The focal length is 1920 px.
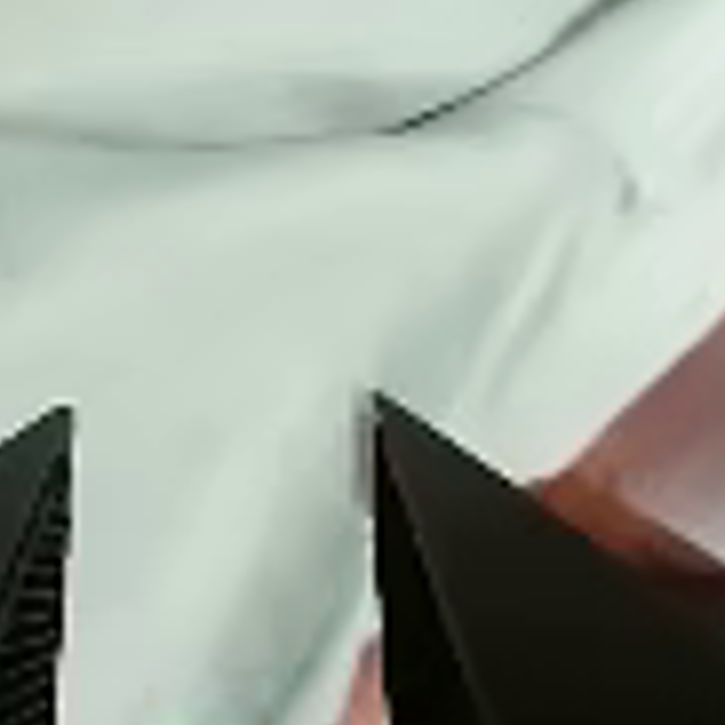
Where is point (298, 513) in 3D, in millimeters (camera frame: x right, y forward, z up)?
(-12, 365, -28)

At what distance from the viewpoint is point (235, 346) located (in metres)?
0.33

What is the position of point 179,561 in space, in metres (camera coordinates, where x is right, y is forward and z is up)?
(-0.033, 0.343, -0.035)

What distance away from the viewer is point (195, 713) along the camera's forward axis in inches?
14.33

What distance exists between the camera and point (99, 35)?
0.28 meters

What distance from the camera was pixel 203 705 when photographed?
14.37 inches

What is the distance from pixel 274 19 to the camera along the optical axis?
1.017 feet

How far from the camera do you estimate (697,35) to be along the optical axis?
420mm

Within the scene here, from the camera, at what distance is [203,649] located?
1.178ft

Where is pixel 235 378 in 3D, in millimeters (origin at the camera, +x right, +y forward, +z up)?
(-22, 335, -3)

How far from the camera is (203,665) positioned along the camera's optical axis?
14.20 inches

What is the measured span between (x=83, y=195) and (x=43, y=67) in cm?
2.2

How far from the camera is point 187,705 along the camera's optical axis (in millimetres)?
362
